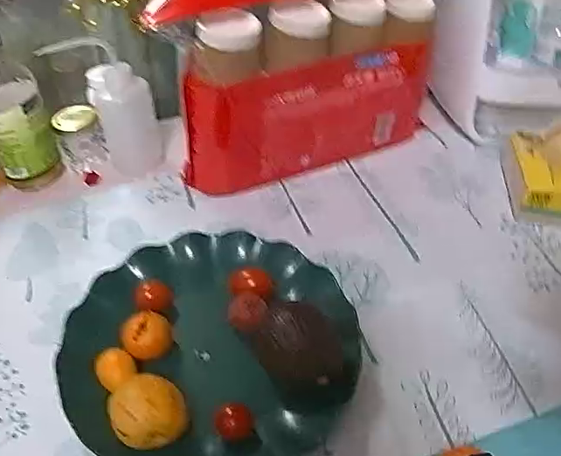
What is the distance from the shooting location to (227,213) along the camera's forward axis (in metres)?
0.54

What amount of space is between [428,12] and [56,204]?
44.9cm

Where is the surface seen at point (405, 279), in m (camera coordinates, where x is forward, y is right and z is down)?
(0.476, 0.114, 0.045)

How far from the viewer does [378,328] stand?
43.8cm

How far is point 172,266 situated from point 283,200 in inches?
5.68

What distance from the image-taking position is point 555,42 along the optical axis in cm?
55.5

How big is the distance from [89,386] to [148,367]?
5.0 centimetres

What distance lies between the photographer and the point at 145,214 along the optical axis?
0.55 metres

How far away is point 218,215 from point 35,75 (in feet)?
0.88

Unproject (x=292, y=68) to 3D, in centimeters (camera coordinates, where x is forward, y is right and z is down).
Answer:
(47.2, 1.3, -14.4)

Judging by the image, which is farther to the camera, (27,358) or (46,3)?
(46,3)

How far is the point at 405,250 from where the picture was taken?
50.3cm

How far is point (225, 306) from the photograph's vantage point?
44.7 cm

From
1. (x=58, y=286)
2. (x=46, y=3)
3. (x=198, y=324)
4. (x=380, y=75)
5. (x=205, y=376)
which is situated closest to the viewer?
(x=205, y=376)

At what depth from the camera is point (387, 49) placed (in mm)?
507

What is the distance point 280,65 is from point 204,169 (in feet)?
0.44

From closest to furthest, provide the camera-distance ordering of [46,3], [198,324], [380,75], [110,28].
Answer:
[198,324] < [380,75] < [46,3] < [110,28]

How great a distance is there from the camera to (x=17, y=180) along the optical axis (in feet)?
1.86

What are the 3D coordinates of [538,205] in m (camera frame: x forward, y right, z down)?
(0.517, 0.269, -0.031)

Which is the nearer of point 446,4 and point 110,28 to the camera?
point 446,4

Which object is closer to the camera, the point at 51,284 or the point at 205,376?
the point at 205,376

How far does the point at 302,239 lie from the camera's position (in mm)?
514

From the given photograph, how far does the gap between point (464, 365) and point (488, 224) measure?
0.584 feet
